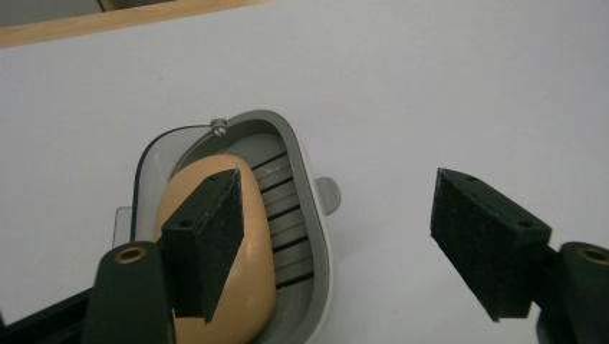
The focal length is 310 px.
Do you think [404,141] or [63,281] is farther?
[404,141]

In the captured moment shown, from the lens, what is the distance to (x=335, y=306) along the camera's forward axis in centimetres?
17.2

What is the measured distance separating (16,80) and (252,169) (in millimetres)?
236

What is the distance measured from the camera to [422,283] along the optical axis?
18.1cm

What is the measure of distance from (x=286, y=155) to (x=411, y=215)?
0.094 m

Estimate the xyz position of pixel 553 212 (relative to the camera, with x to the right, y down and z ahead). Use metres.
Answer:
(0.171, 0.028, 0.213)

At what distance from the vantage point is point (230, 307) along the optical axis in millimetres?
112

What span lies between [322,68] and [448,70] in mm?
121

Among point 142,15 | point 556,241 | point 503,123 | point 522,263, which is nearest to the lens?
point 522,263

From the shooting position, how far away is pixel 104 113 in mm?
242

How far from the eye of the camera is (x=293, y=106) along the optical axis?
0.844 ft

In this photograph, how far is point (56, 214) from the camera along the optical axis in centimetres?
19.4

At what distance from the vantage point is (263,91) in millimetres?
266

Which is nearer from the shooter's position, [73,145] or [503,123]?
[73,145]

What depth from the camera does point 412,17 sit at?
344 millimetres

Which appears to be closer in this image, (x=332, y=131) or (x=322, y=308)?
(x=322, y=308)

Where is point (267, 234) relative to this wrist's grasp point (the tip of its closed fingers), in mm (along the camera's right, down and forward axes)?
(-27, 22, 33)

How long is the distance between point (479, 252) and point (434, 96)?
0.227 meters

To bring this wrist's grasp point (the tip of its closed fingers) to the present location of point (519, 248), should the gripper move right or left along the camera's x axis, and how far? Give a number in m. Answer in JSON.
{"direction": "right", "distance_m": 0.035}

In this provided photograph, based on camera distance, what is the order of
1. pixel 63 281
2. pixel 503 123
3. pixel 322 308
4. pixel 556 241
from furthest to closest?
1. pixel 503 123
2. pixel 556 241
3. pixel 63 281
4. pixel 322 308

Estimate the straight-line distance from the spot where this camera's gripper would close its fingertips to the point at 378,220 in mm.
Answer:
100

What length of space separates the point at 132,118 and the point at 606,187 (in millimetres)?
360

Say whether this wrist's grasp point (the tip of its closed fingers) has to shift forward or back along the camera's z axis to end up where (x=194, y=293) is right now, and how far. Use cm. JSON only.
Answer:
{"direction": "back", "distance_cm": 4.6}

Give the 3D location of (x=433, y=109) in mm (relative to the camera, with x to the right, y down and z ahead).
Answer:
(109, -53, 263)

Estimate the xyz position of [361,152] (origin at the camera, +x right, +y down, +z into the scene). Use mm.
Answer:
(42, -15, 233)

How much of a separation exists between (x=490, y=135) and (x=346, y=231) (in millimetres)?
151

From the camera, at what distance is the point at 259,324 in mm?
132
